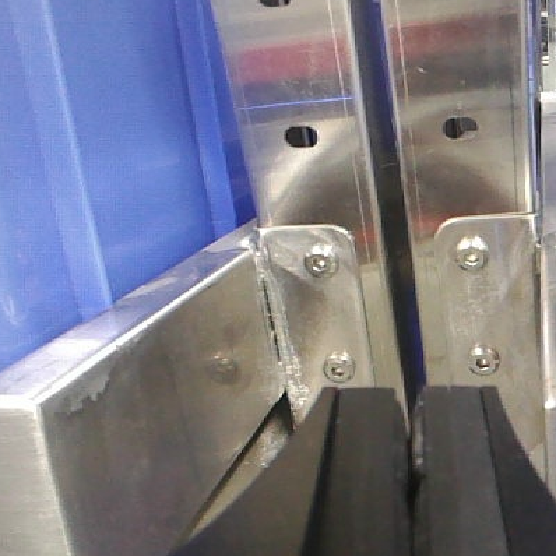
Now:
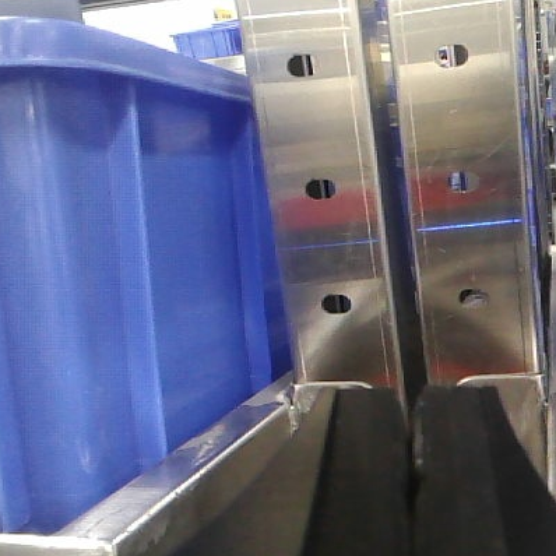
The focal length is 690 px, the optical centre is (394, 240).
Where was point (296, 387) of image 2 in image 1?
[262, 232]
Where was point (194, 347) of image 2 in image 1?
[138, 188]
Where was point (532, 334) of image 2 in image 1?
[526, 170]
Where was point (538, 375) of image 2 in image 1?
[531, 214]
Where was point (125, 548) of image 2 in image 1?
[52, 406]
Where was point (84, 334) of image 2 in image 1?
out of view
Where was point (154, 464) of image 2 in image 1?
[93, 314]
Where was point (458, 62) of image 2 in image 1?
out of view
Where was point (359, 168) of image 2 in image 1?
out of view
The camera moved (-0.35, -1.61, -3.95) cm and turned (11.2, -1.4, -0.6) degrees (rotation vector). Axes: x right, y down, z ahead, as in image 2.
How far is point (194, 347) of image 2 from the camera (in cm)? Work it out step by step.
In image 1: (138, 188)
Lens distortion: small
Without the rotation = (138, 188) rotated by (-11.2, 1.4, 0.6) degrees = (156, 321)
Disparity in x = 156 - 194 = -38 px
Pixels from centre = 156 - 394 = -238 px
Depth = (focal length × move right - pixels from centre × move ahead) / disparity = (690 × (-0.35) - (-238) × (-3.95)) / (-38) = (-241.5 - 940.1) / (-38) = -1181.6 / (-38) = 31.1 cm
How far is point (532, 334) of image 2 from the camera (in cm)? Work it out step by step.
In image 1: (526, 170)
Lens distortion: small
Without the rotation = (526, 170) rotated by (-11.2, 1.4, 0.6) degrees = (544, 307)
Disparity in y = 307 - 334 = -27 px
Pixels from centre = 307 - 240 = 67 px
Depth = (focal length × move down - pixels from centre × move ahead) / disparity = (690 × (-1.61) - 67 × (-3.95)) / (-27) = (-1110.9 - (-264.65)) / (-27) = -846.25 / (-27) = 31.3 cm
